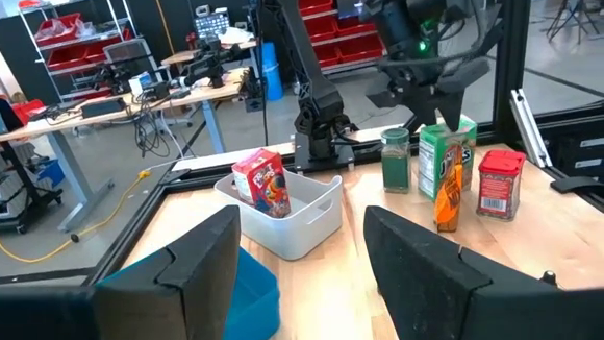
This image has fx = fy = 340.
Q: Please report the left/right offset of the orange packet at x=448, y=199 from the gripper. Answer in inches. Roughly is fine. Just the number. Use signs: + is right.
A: 9
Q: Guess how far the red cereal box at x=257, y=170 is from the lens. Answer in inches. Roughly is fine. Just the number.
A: 21
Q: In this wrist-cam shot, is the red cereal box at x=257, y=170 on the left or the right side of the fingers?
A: left
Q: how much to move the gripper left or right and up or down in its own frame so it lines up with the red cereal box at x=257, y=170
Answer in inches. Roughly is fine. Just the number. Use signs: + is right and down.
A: (-1, 5)
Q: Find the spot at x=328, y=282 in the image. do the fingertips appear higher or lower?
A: Higher
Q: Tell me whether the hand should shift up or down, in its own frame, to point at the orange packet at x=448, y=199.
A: down
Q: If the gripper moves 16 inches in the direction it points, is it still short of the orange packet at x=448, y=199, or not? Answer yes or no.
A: No
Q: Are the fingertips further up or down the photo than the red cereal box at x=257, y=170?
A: Down
